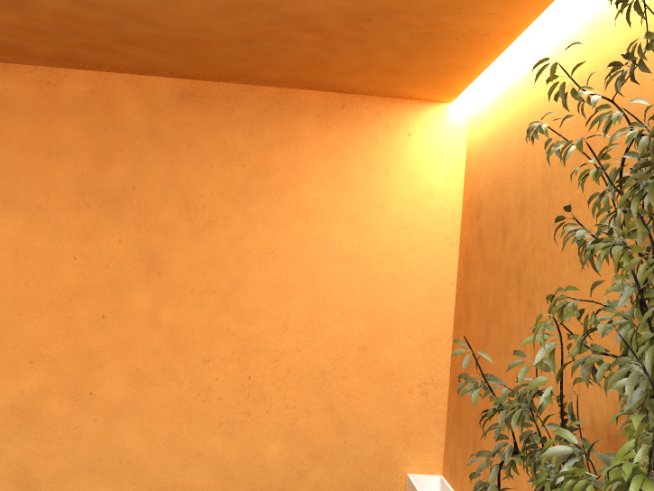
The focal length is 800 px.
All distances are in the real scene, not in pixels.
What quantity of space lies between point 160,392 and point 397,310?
5.65 ft

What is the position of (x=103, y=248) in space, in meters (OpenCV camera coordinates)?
(-1.52, 0.02, 5.45)

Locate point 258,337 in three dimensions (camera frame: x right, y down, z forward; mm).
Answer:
(-471, 631, 5487)

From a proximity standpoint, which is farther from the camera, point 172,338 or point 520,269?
point 172,338

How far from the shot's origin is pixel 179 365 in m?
5.45

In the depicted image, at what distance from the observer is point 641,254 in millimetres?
2195

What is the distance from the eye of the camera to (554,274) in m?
3.58

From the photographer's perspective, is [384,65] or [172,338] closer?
[384,65]

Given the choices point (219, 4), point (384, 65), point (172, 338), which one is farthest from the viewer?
point (172, 338)

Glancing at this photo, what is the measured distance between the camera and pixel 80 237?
544 centimetres

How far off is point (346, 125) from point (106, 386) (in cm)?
243

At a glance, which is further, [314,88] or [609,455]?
[314,88]

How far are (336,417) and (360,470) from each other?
41 centimetres

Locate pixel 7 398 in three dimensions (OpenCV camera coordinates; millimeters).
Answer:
(-2150, 1030, 5378)

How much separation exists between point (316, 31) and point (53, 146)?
2218mm

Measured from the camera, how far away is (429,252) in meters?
5.57

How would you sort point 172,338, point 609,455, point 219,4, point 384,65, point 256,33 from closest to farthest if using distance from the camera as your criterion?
point 609,455
point 219,4
point 256,33
point 384,65
point 172,338

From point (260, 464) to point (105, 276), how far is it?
5.46 ft

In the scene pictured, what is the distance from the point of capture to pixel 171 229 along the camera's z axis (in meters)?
5.48

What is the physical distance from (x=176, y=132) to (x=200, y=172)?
0.32 meters

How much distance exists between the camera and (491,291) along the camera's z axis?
4.63m

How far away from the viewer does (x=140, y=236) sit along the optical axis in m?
5.46

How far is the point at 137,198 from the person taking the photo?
216 inches
